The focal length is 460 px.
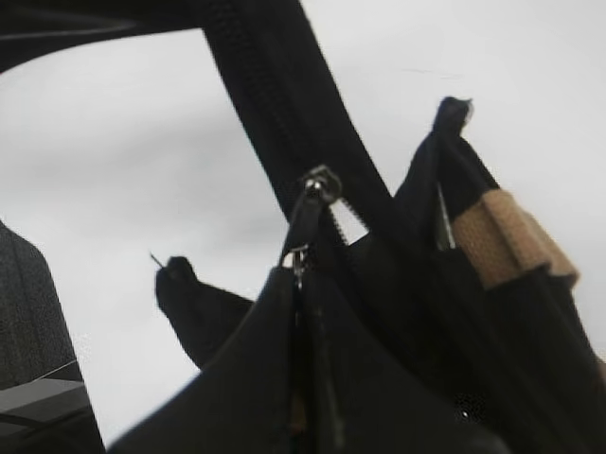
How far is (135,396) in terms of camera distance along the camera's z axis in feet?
0.998

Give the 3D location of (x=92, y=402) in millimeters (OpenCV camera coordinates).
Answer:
(-139, 126, 307)

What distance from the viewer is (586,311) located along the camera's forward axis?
30.0 cm

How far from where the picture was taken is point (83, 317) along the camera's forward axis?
0.323m

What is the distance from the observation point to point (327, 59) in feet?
1.260

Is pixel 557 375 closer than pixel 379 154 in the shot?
Yes

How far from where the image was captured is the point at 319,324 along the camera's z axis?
0.090 m

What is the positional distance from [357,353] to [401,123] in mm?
299

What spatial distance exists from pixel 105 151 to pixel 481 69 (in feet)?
0.995

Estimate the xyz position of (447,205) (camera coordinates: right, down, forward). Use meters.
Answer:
(0.050, -0.001, 0.162)

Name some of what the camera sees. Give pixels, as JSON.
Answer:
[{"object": "zipper track", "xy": [260, 85]}, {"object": "slider", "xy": [322, 181]}]

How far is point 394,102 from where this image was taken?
1.196 feet

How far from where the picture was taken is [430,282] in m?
0.144

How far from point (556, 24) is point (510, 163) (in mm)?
135

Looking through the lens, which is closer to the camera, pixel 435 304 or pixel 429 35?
pixel 435 304

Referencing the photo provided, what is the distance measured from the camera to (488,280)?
0.149 metres

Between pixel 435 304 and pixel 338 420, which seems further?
pixel 435 304

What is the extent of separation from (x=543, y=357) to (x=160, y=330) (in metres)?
0.251
